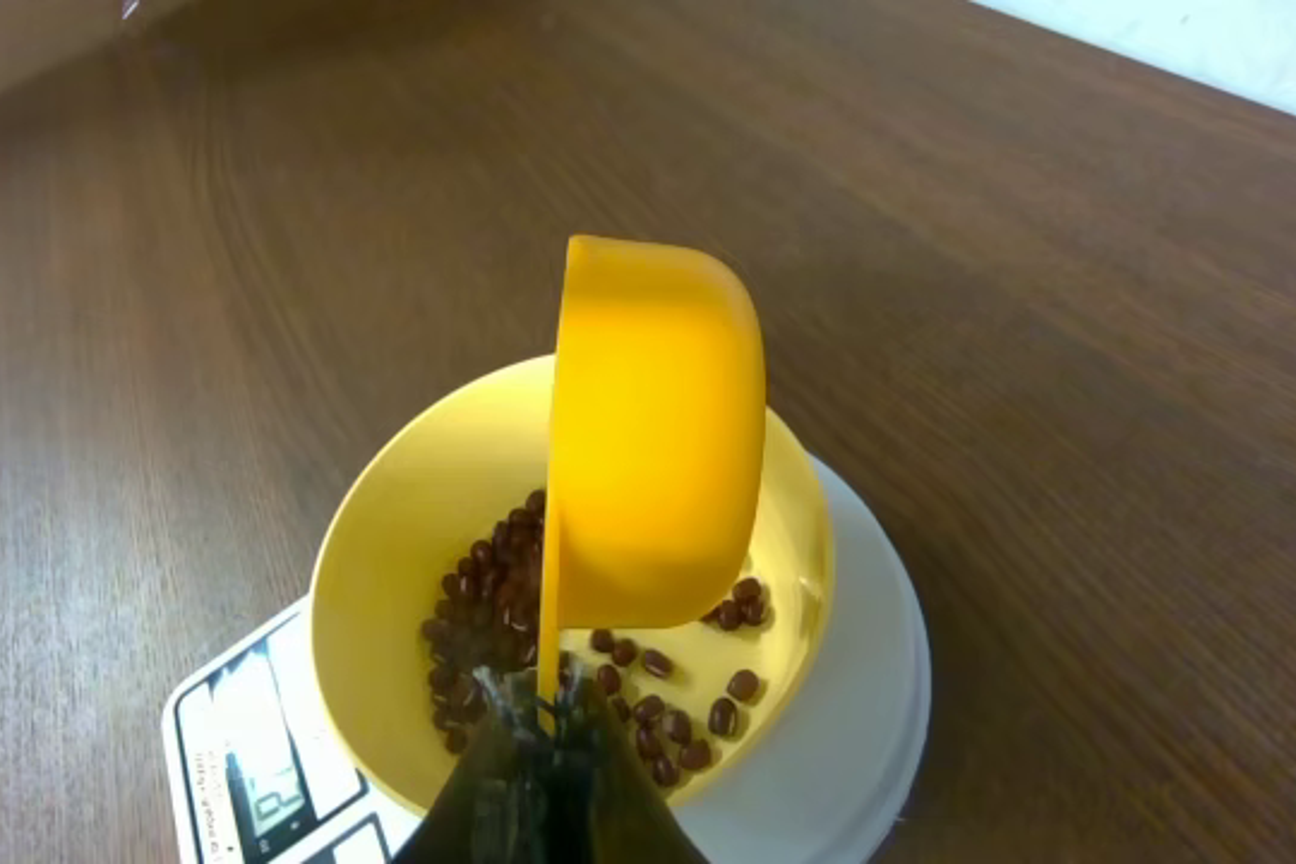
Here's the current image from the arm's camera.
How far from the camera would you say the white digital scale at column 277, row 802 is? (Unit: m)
0.224 m
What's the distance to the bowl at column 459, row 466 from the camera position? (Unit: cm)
21.7 cm
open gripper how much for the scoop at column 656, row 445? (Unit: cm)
2.8 cm
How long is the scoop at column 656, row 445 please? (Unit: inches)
2.2 in
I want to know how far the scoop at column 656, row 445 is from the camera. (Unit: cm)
10.1 cm
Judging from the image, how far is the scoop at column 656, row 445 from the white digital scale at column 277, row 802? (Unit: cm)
18.8 cm
